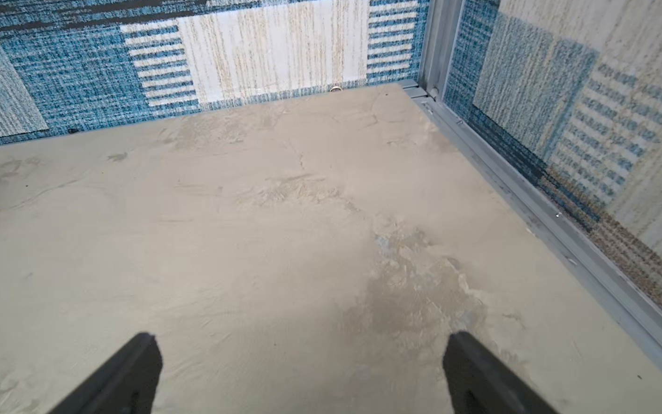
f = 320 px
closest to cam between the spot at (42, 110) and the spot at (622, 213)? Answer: spot at (622, 213)
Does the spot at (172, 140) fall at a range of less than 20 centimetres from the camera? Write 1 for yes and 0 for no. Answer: 0
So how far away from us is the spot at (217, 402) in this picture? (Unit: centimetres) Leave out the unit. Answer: 19.4
